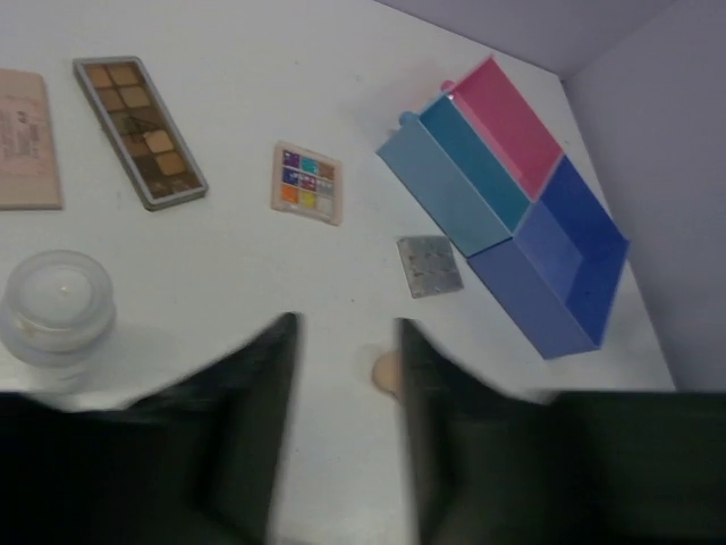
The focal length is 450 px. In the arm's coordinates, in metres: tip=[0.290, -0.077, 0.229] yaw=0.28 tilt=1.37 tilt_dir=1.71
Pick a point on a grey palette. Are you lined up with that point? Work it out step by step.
Grey palette: pixel (427, 256)
Going straight down, the gripper lands at: (188, 409)
Gap right in the image ~ 0.218 m
Gap up in the image ~ 0.180 m
Image right, in the arm's axes = (cos(yaw), sin(yaw)) = (cos(0.28), sin(0.28)) = (0.961, 0.276)
Image up, in the arm's axes = (-sin(yaw), cos(yaw)) = (-0.276, 0.961)
Move = gap right * image right + gap up * image up = 0.218 * (0.961, 0.276) + 0.180 * (-0.276, 0.961) = (0.160, 0.233) m
Goal = tip + move = (0.290, -0.077) + (0.160, 0.233) = (0.450, 0.156) m
Length of the move = sqrt(0.160**2 + 0.233**2) = 0.283 m
Lined up (within 0.02 m)? 0.283 >= 0.02, so no
